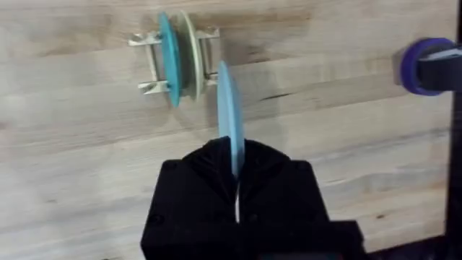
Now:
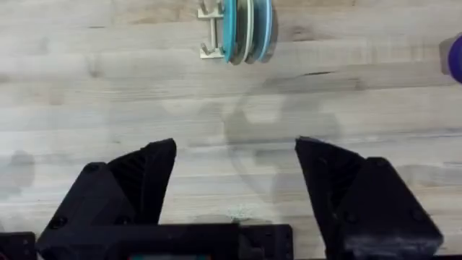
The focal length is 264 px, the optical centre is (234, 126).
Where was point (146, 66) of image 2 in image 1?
[71, 108]
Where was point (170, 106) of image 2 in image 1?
[112, 152]
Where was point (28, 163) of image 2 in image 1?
out of view
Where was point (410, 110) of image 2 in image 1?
[367, 124]
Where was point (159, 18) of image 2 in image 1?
[78, 46]
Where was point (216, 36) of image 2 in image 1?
[155, 65]
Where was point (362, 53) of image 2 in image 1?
[320, 70]
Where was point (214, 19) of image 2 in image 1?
[151, 45]
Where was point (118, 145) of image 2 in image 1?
[53, 205]
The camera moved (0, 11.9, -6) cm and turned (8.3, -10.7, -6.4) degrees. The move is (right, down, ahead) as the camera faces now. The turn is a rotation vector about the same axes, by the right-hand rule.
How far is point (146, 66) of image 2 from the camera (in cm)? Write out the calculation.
Same point in image 1: (71, 108)
Lens distortion: small
With the camera's turn undone = (71, 108) rotated by (-8.3, 10.7, 6.4) degrees = (134, 132)
Parallax in y = 132 - 66 = 66 px
Pixels from centre = 132 - 126 = 6 px
Depth = (focal length * move down - pixels from centre * move ahead) / parallax = (264 * 11.9 - 6 * (-6)) / 66 = (3141.6 - (-36)) / 66 = 3177.6 / 66 = 48.1 cm
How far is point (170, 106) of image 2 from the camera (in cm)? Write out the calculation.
Same point in image 1: (112, 152)
Lens distortion: small
With the camera's turn undone = (112, 152) rotated by (-8.3, 10.7, 6.4) degrees = (162, 178)
Parallax in y = 178 - 106 = 72 px
Pixels from centre = 178 - 126 = 52 px
Depth = (focal length * move down - pixels from centre * move ahead) / parallax = (264 * 11.9 - 52 * (-6)) / 72 = (3141.6 - (-312)) / 72 = 3453.6 / 72 = 48.0 cm
